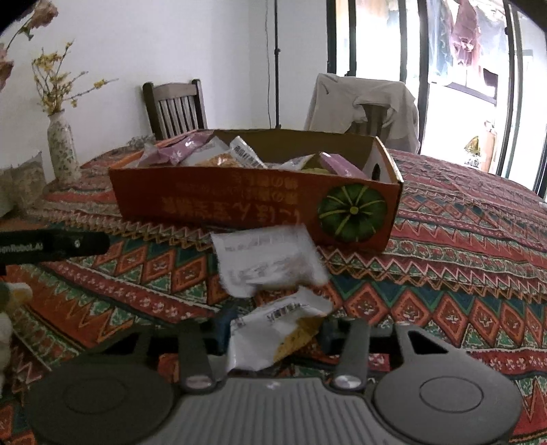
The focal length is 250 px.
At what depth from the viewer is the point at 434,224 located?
10.79 inches

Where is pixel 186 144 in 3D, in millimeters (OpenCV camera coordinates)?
(-105, -122, 272)

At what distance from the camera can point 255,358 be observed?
10.9cm

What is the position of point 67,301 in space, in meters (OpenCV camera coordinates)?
(-0.192, 0.050, 0.172)

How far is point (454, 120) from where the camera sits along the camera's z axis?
2.523 m

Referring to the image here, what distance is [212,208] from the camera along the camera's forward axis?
0.815 feet

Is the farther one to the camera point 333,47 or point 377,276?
point 333,47

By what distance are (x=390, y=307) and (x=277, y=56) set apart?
1.767m

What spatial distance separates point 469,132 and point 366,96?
9.900 ft

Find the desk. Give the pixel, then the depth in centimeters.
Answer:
[462,274], 19.6 centimeters

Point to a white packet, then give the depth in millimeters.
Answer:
(269, 270), 186 millimeters

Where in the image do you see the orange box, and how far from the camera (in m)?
(239,209), 0.240 m

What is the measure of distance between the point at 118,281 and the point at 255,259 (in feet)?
0.426

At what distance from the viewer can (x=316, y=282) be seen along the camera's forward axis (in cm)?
18.9

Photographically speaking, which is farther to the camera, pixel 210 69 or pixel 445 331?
pixel 210 69

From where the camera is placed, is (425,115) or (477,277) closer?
(477,277)

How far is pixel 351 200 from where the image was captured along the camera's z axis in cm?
20.4

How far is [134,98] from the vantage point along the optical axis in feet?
2.405

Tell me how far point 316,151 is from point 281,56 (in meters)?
1.663

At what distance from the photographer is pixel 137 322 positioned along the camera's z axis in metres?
0.163
